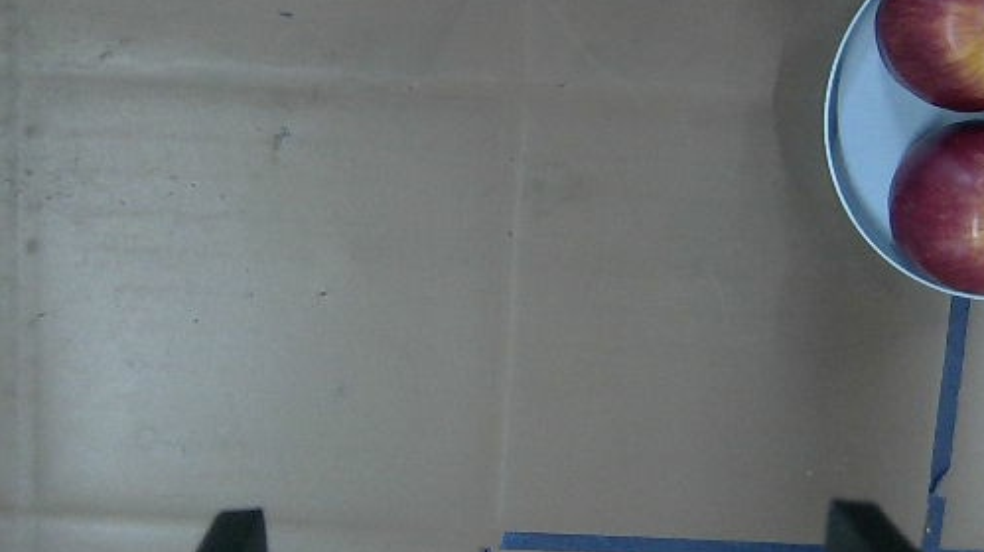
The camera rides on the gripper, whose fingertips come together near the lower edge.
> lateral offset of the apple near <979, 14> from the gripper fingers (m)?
Right by 0.200m.
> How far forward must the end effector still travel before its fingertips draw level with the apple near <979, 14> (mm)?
240mm.
